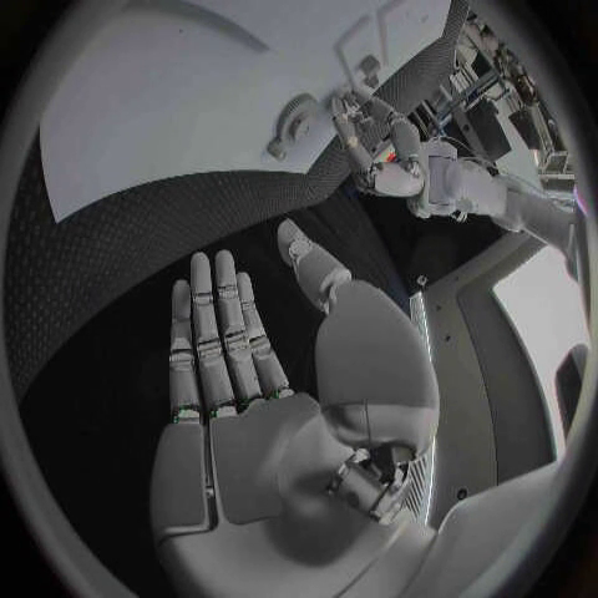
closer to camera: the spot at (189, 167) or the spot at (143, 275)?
the spot at (189, 167)
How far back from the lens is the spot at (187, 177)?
12.8 centimeters
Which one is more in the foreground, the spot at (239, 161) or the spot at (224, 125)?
the spot at (224, 125)
